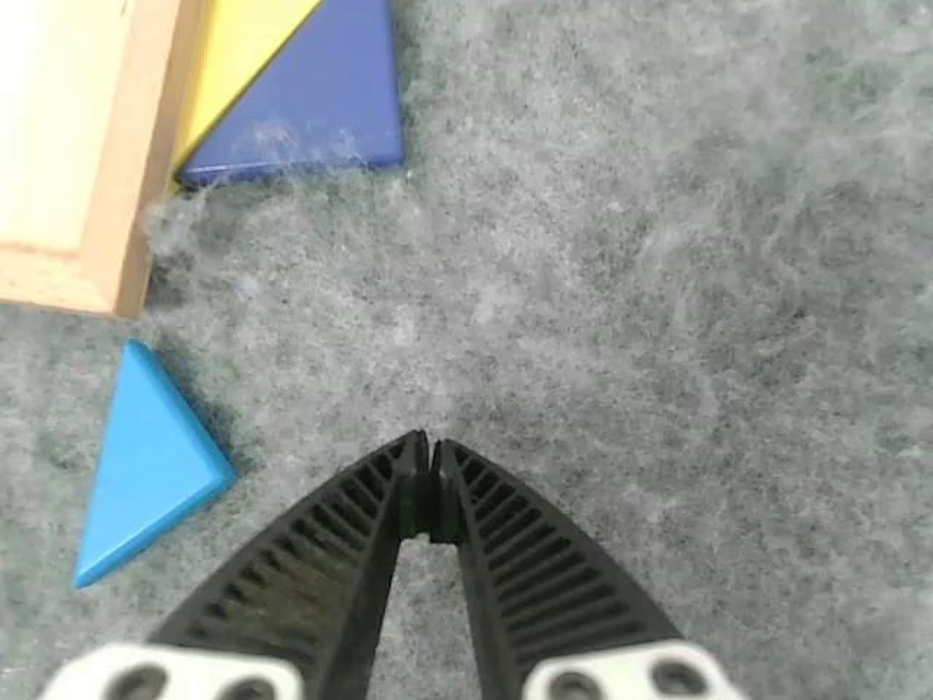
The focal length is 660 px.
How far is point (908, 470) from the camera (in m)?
0.143
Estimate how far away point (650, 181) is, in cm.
14.8
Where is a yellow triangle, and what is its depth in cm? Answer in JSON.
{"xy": [235, 50], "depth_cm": 14.0}
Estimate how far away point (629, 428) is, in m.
0.141
